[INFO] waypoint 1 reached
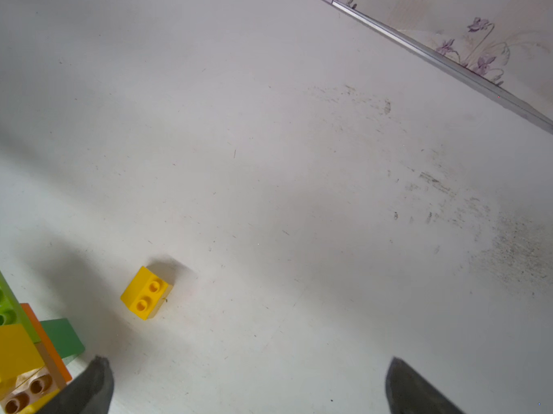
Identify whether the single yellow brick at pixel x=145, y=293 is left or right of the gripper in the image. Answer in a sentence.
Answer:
From the hand's current position, the single yellow brick at pixel x=145, y=293 is to the left.
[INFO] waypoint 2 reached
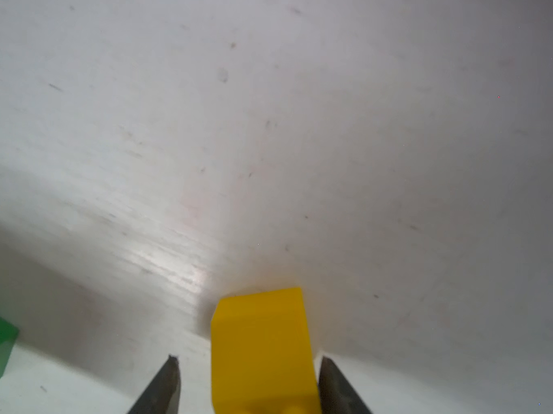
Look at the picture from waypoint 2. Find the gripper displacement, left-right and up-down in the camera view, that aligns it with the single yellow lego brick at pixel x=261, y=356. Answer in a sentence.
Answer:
Lining the jaws up with the single yellow lego brick at pixel x=261, y=356 requires a translation of 0.5 centimetres right and 1.8 centimetres up.
